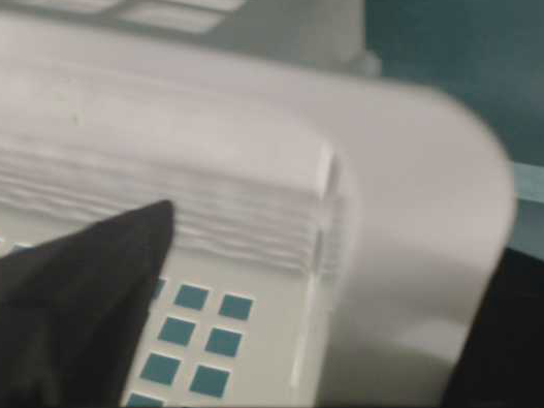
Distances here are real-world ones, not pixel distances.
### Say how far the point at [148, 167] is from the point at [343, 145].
about 15.3 cm

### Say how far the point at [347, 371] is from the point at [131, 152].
about 14.2 cm

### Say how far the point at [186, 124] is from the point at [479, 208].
about 14.6 cm

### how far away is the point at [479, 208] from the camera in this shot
about 7.0 cm

